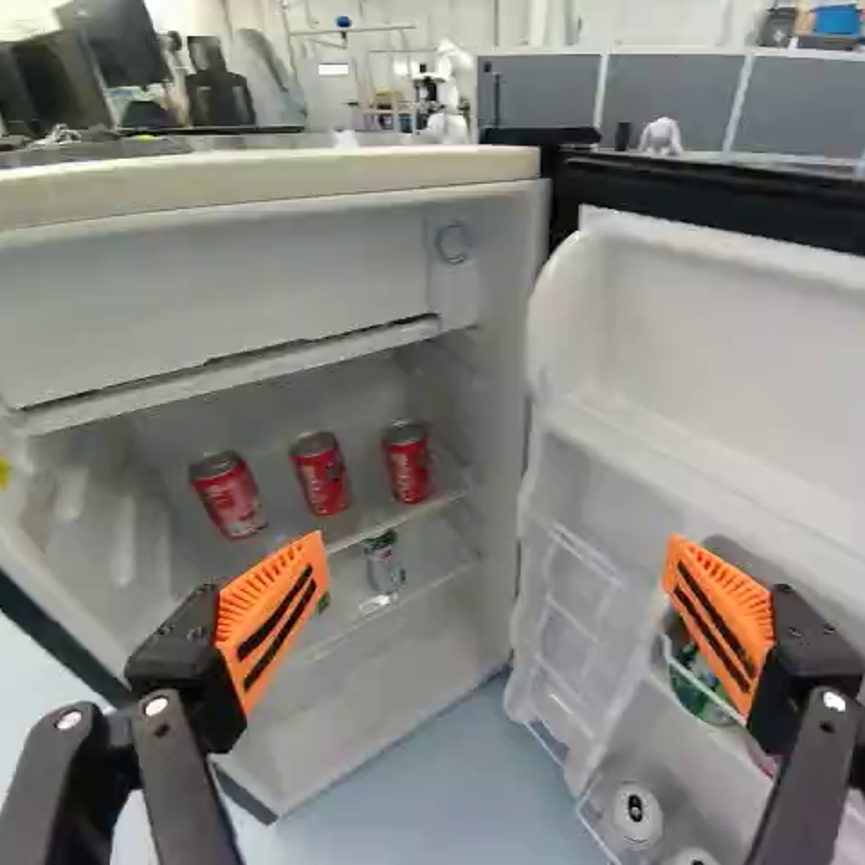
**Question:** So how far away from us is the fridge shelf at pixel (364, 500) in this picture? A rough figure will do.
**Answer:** 617 millimeters

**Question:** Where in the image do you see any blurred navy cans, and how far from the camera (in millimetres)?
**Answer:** This photo doesn't show any blurred navy cans.

